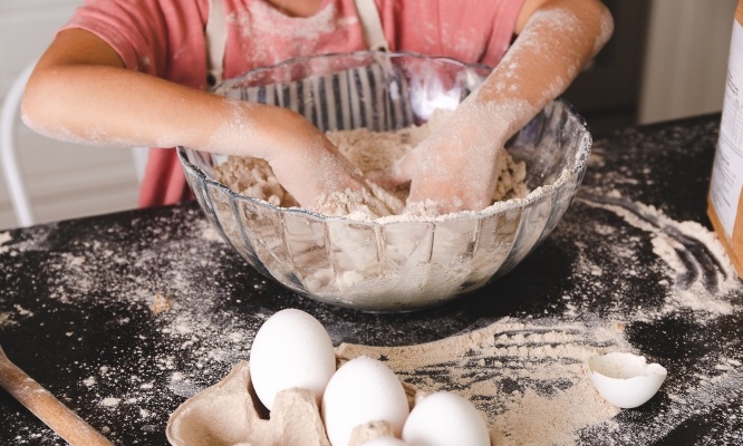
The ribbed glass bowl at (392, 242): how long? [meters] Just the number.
0.235

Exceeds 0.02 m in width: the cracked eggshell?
yes

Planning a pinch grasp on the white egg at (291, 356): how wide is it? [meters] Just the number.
0.046

